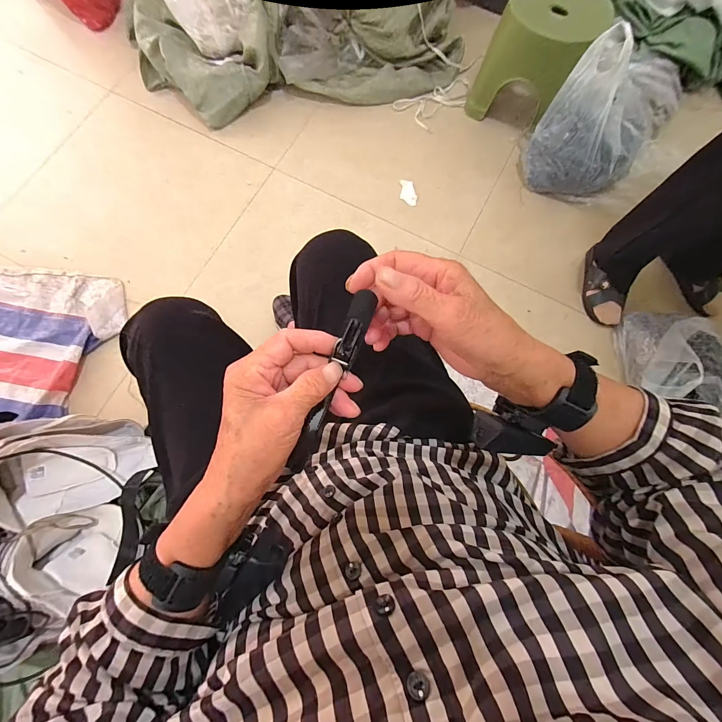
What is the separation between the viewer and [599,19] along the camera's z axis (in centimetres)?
81.6

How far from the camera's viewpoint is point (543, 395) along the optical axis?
23.8 centimetres

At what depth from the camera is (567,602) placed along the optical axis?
18.0 centimetres

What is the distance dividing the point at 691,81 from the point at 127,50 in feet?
5.854

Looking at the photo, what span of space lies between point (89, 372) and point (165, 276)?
30.6cm

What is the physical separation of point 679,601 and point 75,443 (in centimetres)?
87.1

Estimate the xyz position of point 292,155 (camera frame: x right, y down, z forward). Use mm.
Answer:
(-204, -610, 958)

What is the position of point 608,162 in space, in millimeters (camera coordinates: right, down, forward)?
(630, -504, 820)

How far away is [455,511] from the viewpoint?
261 millimetres

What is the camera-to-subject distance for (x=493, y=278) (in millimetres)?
875

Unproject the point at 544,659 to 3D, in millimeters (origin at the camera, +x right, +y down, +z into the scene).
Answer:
(95, 155, 167)

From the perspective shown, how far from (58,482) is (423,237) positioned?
1023mm

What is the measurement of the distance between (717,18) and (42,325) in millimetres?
2153

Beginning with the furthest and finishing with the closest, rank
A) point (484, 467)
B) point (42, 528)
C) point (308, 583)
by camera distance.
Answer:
1. point (42, 528)
2. point (484, 467)
3. point (308, 583)

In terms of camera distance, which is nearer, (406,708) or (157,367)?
(406,708)

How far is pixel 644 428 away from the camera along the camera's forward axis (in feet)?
0.799

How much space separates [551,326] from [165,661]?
36.58 inches

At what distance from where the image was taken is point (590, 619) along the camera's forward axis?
174 millimetres

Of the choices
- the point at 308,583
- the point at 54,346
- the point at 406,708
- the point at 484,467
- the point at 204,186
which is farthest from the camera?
the point at 204,186

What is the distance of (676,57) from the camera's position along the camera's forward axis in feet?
3.263

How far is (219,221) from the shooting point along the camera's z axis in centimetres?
91.0

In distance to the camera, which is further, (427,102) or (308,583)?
(427,102)

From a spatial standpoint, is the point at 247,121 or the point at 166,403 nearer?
the point at 166,403
